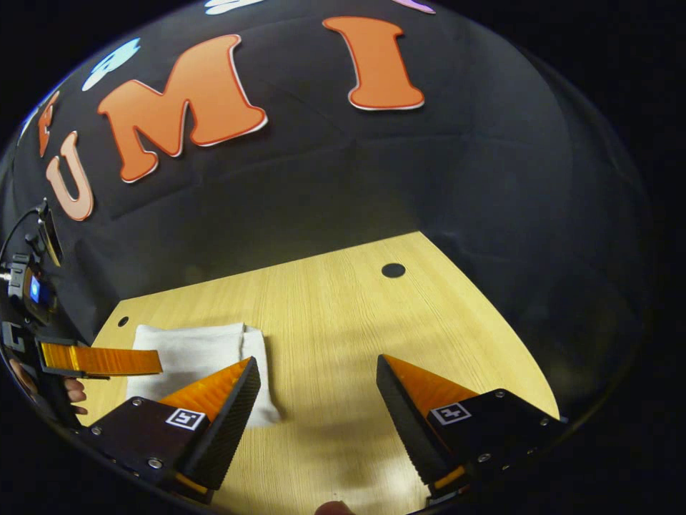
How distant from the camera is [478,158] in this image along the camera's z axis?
435 mm

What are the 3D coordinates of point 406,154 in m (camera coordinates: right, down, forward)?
(0.145, -0.251, 0.437)

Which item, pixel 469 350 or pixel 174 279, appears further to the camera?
pixel 174 279

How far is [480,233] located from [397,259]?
0.797 ft

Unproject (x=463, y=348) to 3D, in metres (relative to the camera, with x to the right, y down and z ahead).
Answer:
(0.195, 0.158, 0.299)

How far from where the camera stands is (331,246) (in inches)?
23.19

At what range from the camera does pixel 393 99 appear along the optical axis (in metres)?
0.344

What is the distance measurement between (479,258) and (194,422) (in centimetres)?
65.6

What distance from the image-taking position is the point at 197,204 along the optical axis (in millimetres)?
422

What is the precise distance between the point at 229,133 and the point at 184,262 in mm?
420

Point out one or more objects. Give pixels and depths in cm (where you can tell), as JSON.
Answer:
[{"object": "worktop", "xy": [353, 322], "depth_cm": 39.8}, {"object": "trousers", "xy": [196, 350]}]

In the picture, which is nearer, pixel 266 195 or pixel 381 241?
pixel 266 195

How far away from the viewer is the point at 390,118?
0.373 m

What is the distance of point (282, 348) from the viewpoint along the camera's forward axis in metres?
0.371

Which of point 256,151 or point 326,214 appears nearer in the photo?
point 256,151

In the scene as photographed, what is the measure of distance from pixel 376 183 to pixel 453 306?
327 mm

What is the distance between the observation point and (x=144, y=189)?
349 mm

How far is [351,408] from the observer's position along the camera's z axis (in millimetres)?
254
